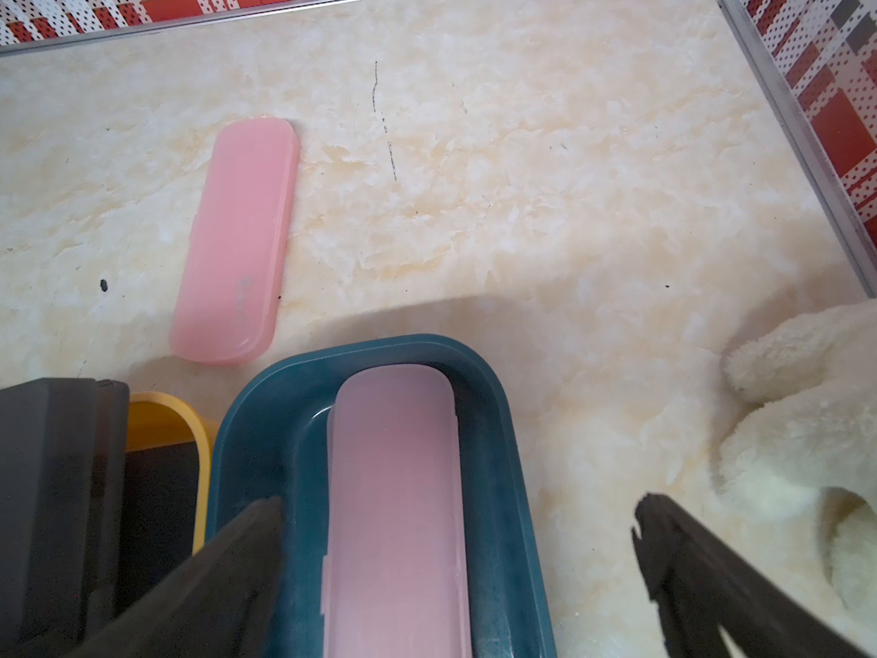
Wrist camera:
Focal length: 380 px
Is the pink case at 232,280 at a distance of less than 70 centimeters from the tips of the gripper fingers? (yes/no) yes
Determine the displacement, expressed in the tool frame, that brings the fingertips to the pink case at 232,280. 18.8 centimeters to the left, then 2.7 centimeters down, then 22.5 centimeters forward
